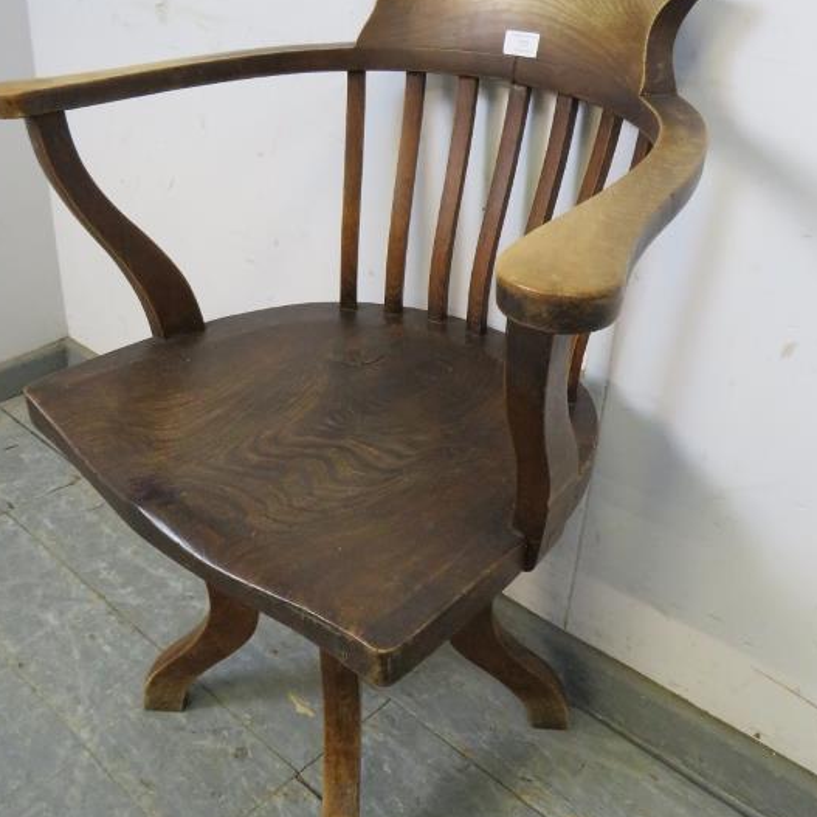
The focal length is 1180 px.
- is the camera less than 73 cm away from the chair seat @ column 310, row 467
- Nope
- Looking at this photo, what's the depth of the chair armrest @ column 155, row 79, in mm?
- 1260 mm
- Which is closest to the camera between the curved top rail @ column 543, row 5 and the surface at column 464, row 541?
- The surface at column 464, row 541
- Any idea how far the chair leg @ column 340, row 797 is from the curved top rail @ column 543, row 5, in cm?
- 87.5 cm
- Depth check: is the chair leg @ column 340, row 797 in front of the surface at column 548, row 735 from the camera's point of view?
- Yep
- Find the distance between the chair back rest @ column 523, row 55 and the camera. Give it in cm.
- 128.3 cm
